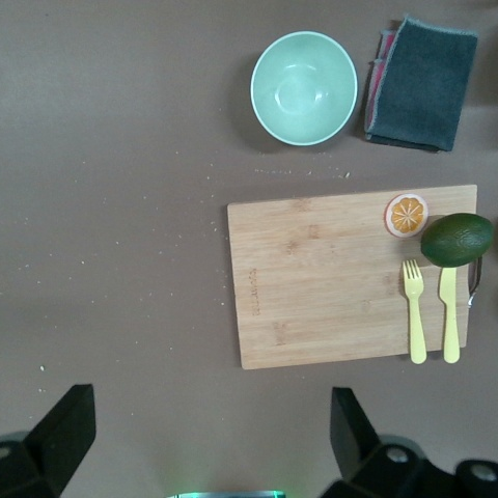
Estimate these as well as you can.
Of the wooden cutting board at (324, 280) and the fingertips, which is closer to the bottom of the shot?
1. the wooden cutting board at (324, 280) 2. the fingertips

2. the fingertips

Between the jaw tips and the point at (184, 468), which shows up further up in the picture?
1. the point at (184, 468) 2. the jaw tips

2. the jaw tips

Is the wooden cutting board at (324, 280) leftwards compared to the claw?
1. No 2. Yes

1. No

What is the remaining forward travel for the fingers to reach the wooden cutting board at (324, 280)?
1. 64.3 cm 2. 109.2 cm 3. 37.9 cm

3. 37.9 cm

